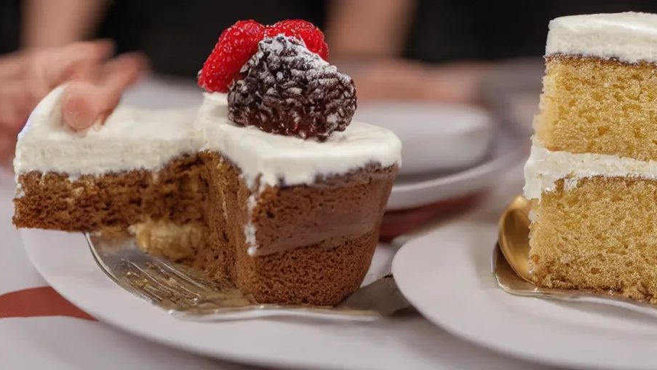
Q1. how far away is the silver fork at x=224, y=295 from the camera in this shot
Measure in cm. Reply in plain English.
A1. It's 31.6 centimetres away.

